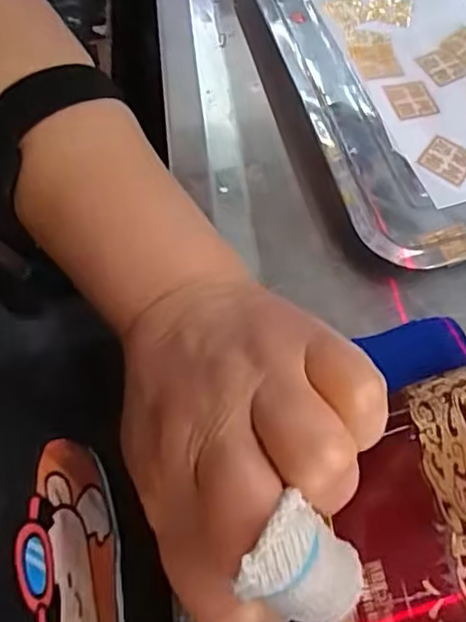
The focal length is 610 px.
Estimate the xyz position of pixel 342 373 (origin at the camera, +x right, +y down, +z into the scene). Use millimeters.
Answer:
(35, 17, 192)

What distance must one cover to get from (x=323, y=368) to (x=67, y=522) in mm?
130

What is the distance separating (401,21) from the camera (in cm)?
42.3

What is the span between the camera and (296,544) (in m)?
0.167

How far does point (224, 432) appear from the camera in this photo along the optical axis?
192 millimetres

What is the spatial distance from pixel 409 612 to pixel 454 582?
0.017 metres

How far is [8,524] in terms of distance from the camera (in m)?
0.239

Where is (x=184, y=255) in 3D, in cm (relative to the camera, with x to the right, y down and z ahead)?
(-1.8, -2.5, 25.7)

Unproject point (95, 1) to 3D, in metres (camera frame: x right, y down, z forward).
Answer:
(-0.158, -0.360, 0.681)

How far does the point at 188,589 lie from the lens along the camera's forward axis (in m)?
0.193

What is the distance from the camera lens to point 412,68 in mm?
404

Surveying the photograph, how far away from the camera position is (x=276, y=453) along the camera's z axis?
0.595 ft

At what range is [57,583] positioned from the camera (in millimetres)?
252

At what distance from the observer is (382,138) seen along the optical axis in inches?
15.02
